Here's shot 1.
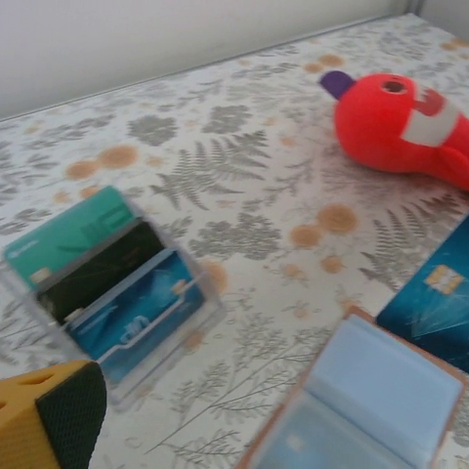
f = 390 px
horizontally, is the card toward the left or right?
Left
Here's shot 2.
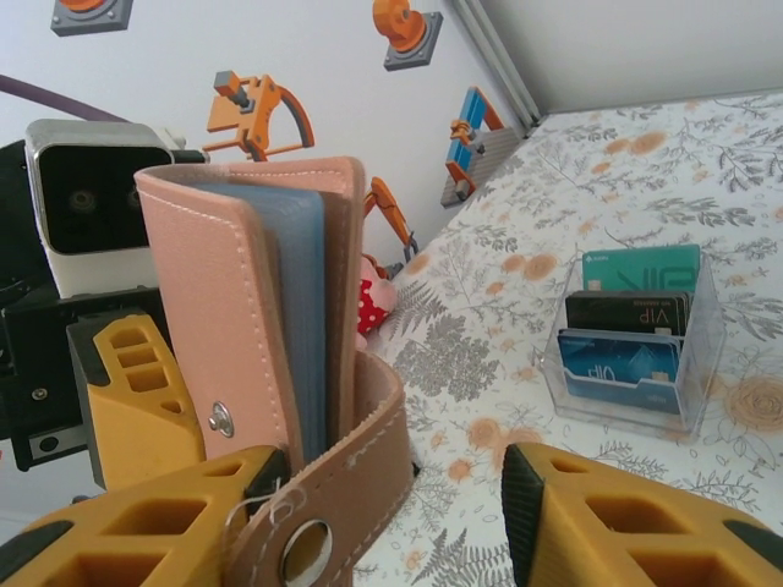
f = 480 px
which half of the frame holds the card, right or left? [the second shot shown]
Right
